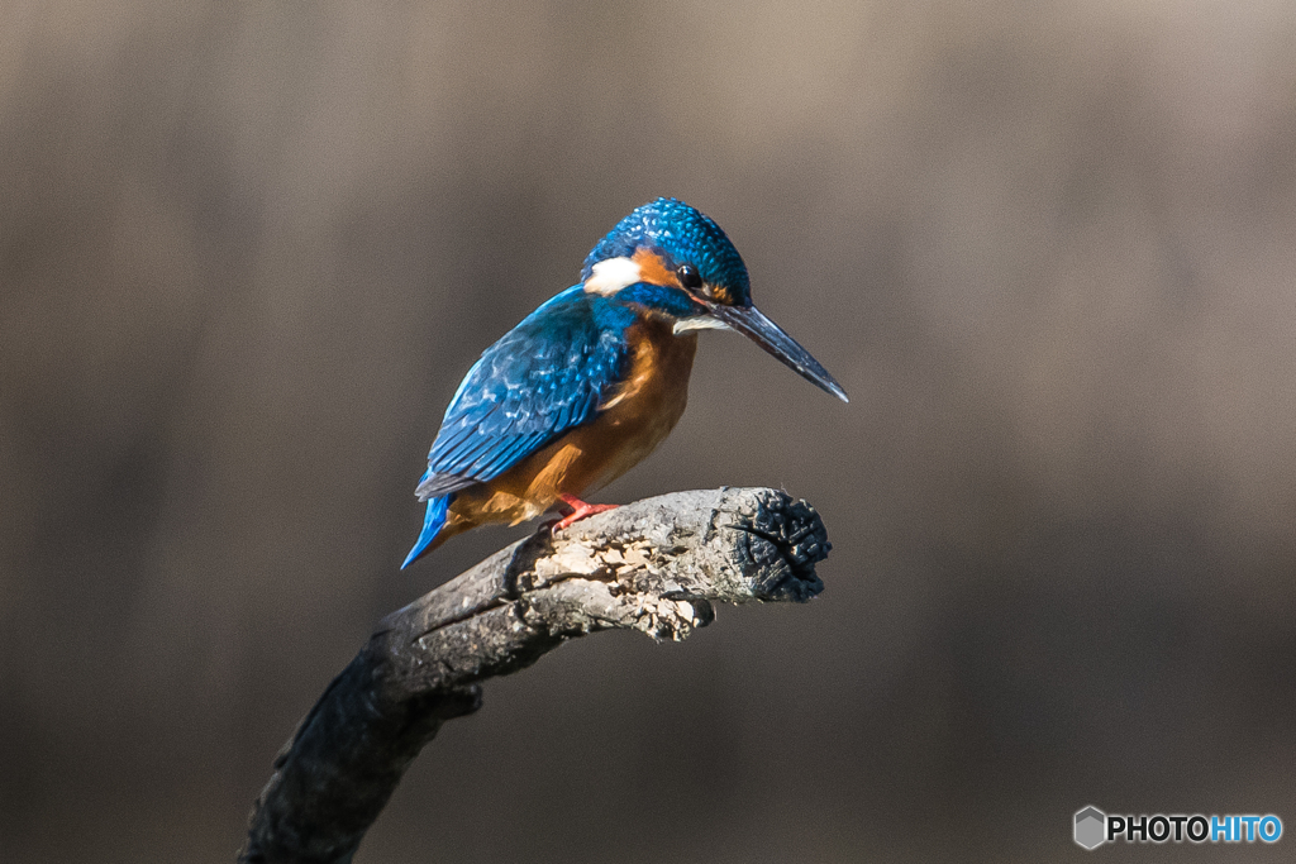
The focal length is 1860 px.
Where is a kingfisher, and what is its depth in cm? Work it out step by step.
Pixel: (591, 377)
Endpoints: (400, 568), (735, 249)
Size in the image = √((735 - 400)² + (568 - 249)²) = 463 px
True size ≈ 11.0 cm
Depth = focal length × true size / size in the image = 1860 × 11.0 / 463 = 44.2 cm
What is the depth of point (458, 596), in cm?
44.3
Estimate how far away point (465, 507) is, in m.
0.451
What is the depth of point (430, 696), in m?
0.451
